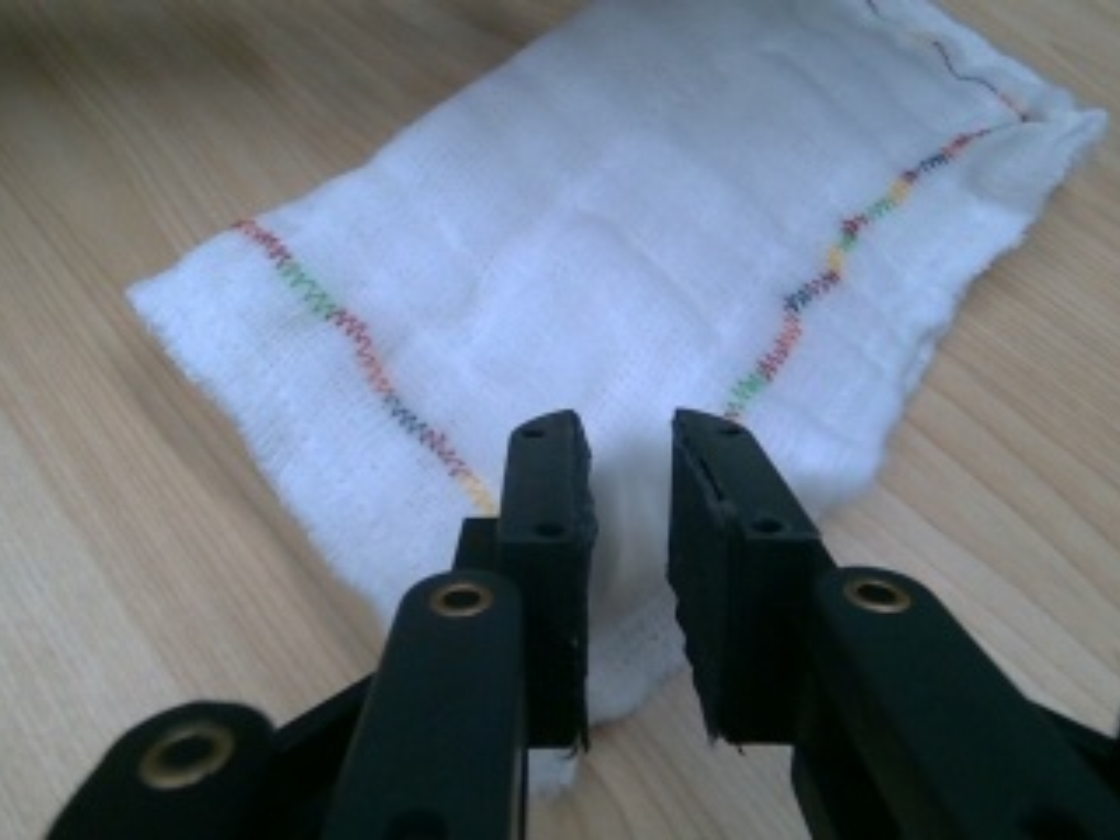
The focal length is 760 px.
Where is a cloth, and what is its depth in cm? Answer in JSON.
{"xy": [691, 218], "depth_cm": 19.5}
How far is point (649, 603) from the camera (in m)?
0.137
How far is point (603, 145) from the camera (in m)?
0.203
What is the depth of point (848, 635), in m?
0.063
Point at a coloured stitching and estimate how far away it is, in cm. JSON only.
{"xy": [337, 316], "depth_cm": 16.4}
